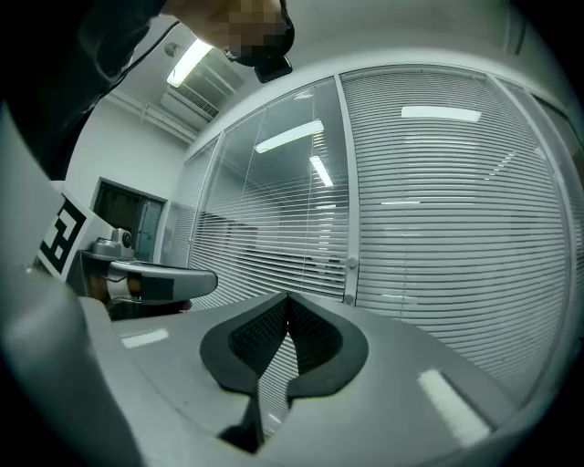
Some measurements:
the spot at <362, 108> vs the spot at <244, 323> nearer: the spot at <244, 323>
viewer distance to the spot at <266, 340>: 0.082m
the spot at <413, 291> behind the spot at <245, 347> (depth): 0.229m
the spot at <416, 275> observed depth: 0.294m
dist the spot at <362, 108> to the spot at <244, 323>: 0.852m
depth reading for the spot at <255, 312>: 0.078m
